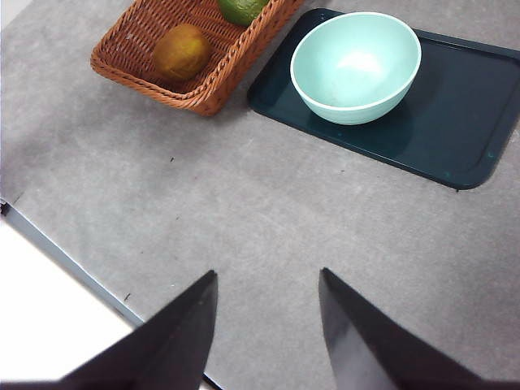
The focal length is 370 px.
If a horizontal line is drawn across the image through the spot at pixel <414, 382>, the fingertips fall above it.
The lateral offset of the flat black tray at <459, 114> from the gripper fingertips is 19 cm right.
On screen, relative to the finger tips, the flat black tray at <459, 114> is higher.
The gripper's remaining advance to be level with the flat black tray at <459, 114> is 26 cm.
